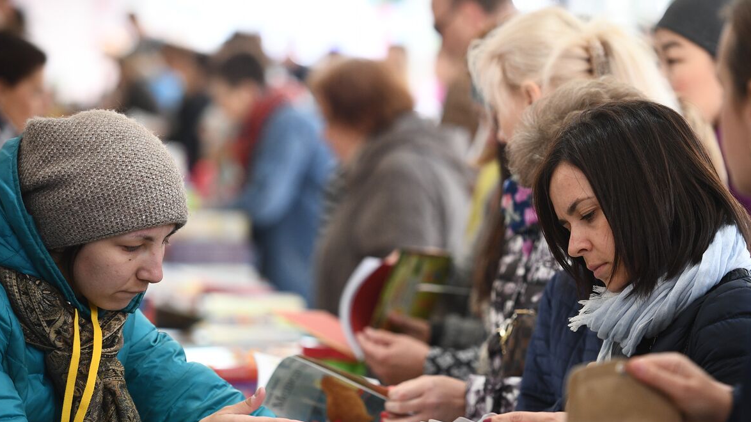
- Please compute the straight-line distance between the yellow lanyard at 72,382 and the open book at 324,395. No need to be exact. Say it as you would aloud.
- fifty-three centimetres
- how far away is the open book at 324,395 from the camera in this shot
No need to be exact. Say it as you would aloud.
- two hundred fifty centimetres
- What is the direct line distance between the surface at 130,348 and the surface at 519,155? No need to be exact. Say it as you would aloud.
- sixty-nine centimetres
